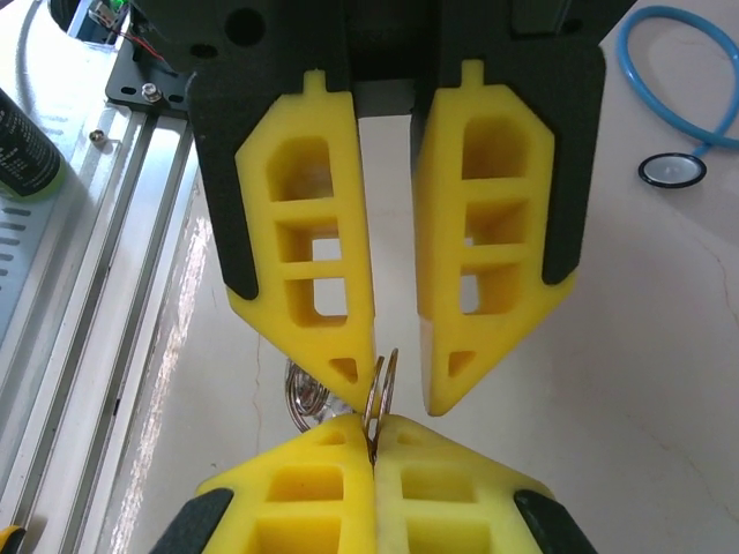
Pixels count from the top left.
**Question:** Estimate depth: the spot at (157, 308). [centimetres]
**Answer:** Approx. 30 cm.

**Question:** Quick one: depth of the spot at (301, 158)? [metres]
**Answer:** Approx. 0.08 m.

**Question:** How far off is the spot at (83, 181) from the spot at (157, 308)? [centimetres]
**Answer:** Approx. 11 cm.

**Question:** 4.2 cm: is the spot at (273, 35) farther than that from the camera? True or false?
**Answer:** True.

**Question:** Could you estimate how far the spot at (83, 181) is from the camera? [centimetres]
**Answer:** Approx. 32 cm.

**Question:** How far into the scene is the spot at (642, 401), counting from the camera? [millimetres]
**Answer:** Approx. 311 mm.

